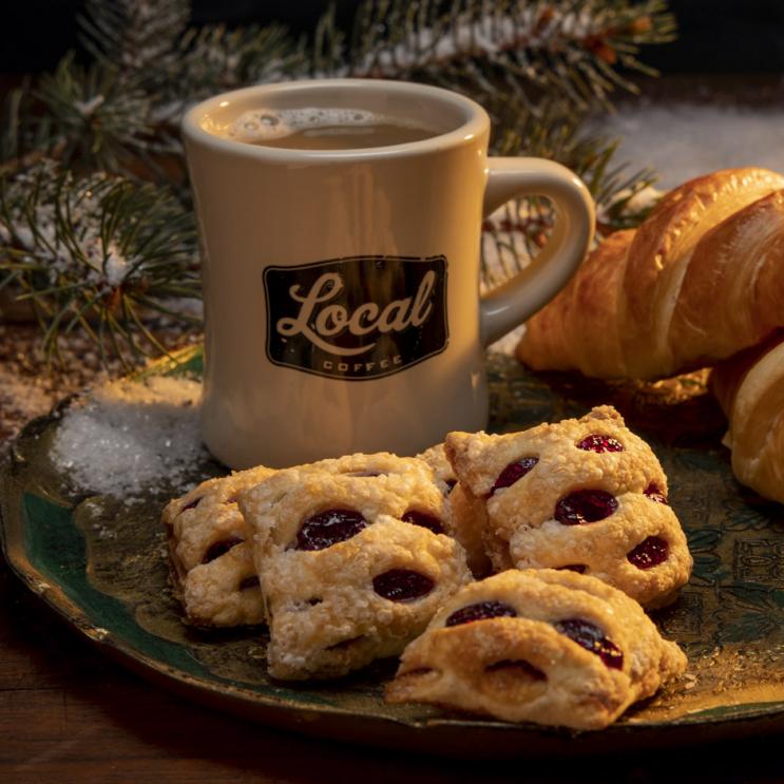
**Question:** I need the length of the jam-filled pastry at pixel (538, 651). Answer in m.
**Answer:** 0.067 meters

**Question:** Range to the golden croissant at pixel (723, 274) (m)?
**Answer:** 0.627 meters

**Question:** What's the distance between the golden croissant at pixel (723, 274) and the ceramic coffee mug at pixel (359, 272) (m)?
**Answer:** 0.116 meters

